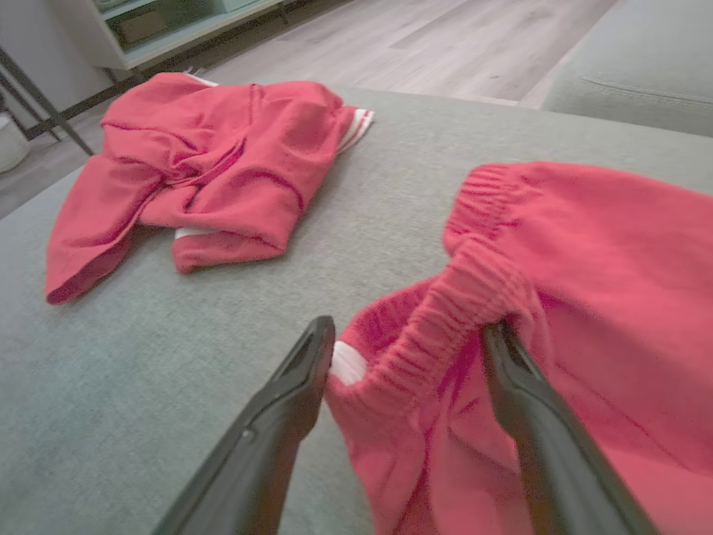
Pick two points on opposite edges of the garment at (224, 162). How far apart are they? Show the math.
True span ≈ 22.1 cm
Edge pixels: (67, 197), (363, 133)
Apparent span = √((363 − 67)² + (197 − 133)²) = 303 px
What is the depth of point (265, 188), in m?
0.203
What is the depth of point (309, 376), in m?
0.086
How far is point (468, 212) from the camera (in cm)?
12.9
